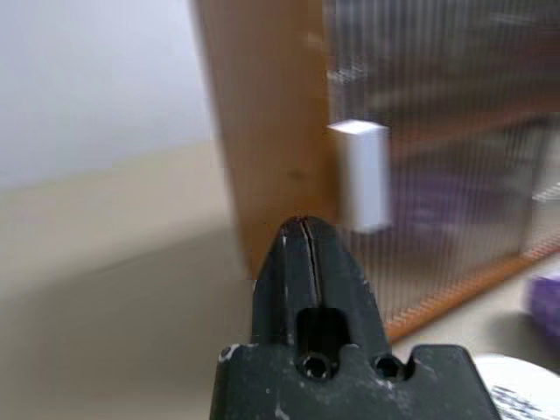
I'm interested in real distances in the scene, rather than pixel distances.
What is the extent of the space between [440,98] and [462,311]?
0.180 m

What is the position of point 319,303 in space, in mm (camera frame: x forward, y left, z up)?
(70, -8, -19)

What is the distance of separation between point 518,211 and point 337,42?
0.202 metres

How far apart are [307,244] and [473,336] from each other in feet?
0.778

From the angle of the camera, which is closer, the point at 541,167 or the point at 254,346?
the point at 254,346

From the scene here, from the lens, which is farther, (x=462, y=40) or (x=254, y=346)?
(x=462, y=40)

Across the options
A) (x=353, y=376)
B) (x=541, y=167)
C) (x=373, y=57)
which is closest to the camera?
(x=353, y=376)

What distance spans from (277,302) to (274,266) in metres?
0.011

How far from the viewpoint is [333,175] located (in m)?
0.172

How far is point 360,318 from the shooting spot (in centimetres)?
6.8

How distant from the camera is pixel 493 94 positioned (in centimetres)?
21.2

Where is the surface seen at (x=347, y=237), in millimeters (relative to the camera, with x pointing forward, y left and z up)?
(191, -38, -15)

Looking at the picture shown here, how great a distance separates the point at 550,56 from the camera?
224 millimetres

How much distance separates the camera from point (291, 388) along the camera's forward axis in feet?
0.184

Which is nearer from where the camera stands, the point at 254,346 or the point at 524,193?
the point at 254,346

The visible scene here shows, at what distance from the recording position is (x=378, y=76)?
16.9cm

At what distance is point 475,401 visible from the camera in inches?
2.18

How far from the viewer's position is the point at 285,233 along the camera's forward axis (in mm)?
89

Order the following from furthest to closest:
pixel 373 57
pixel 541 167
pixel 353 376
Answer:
pixel 541 167 → pixel 373 57 → pixel 353 376

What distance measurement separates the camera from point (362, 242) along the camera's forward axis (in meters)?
0.199

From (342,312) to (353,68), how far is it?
130 millimetres

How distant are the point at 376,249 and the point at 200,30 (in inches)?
8.44

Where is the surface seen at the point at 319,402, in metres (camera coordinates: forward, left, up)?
(0.055, -0.006, -0.031)
